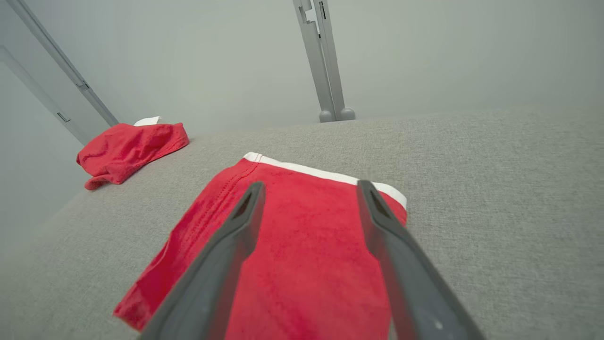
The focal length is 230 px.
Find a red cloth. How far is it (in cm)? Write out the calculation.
Location: (129, 145)
Opposite edges: (87, 172), (169, 124)
Size in the image = sqrt((169 - 87)**2 + (172 - 124)**2) = 95 px
Physical size ~ 18.4 cm
Depth = focal length * physical size / size in the image = 230 * 18.4 / 95 = 44.5 cm
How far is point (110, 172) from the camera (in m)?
0.398
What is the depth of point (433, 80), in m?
0.543
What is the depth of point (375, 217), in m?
0.085
